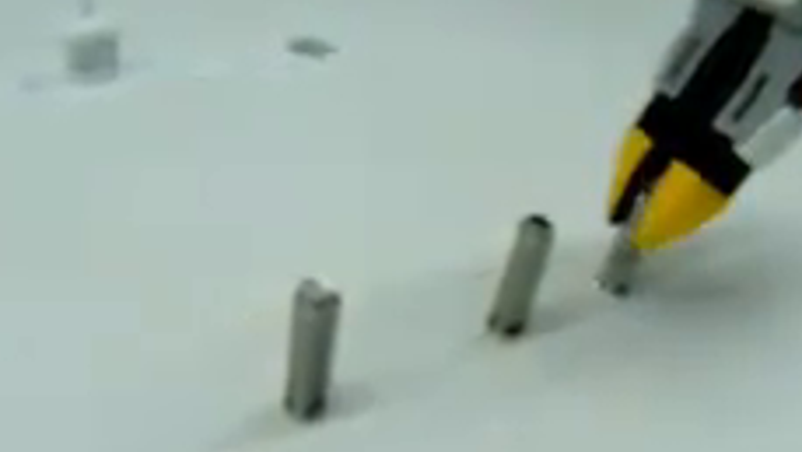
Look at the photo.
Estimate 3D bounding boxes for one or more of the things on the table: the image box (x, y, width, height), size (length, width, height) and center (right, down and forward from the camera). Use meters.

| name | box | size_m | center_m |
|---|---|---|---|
| silver metal cylinder | [284, 280, 56, 140] | [0.015, 0.007, 0.055] | [-0.031, 0.046, 0.248] |

